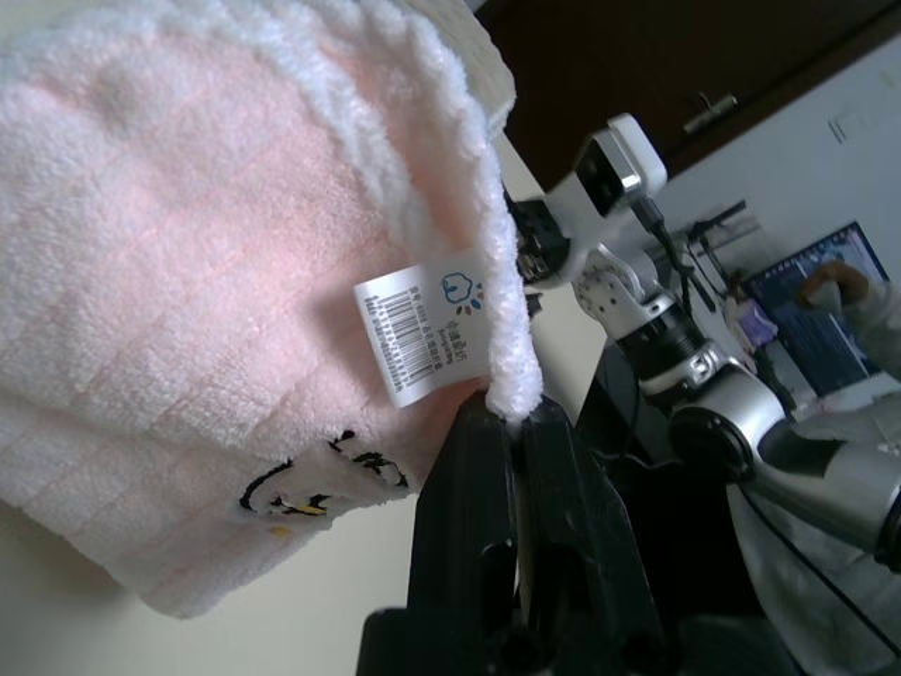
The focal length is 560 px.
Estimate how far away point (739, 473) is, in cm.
39.3
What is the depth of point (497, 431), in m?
0.098
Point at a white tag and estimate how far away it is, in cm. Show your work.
Position in the image: (424, 310)
Endpoints: (412, 267), (451, 383)
Size in the image = √((451 − 412)² + (383 − 267)²) = 122 px
Actual size ≈ 2.6 cm
Depth = focal length × actual size / size in the image = 560 × 2.6 / 122 = 11.9 cm
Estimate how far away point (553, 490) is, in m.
0.085
